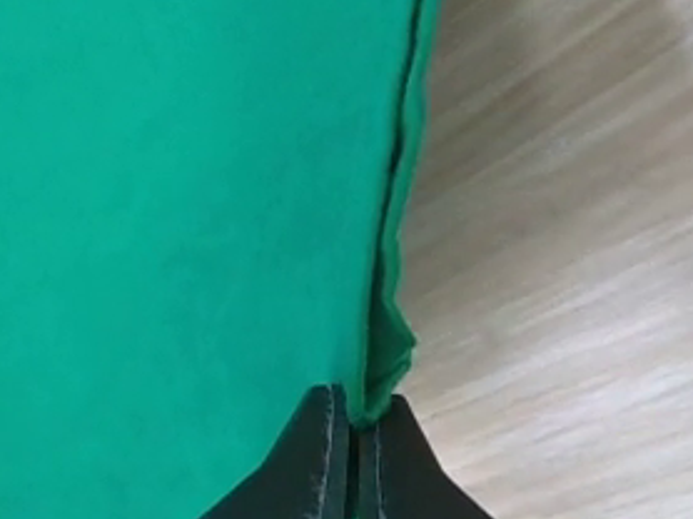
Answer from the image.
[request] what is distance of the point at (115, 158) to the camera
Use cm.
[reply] 32 centimeters.
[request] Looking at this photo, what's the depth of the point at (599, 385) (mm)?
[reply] 254 millimeters.
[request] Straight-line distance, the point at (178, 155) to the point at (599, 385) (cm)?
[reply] 15 centimeters.
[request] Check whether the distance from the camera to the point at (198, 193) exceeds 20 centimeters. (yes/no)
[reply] Yes.
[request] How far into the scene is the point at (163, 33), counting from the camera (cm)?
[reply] 29 centimeters.
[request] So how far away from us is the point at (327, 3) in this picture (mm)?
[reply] 261 millimeters.
